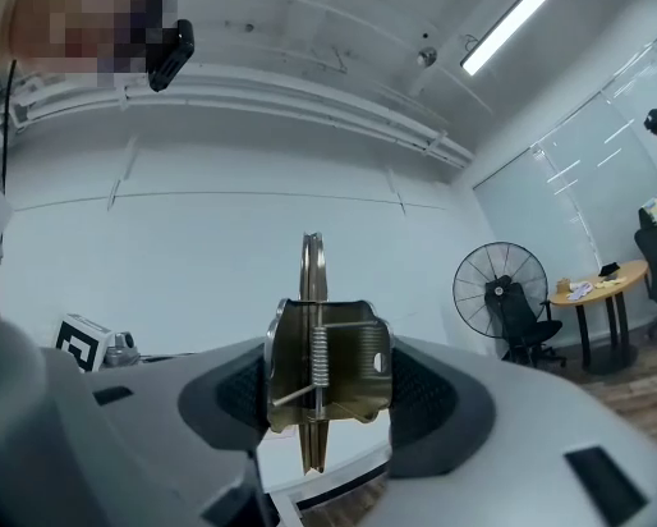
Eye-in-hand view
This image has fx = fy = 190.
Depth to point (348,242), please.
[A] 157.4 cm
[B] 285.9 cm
[A]
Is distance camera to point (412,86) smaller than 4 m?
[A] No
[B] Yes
[B]
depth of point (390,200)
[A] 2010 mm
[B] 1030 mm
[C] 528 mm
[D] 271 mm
[A]
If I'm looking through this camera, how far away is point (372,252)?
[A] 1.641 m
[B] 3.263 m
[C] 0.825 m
[A]
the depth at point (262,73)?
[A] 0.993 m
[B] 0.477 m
[A]
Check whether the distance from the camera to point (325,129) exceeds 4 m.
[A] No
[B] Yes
[A]
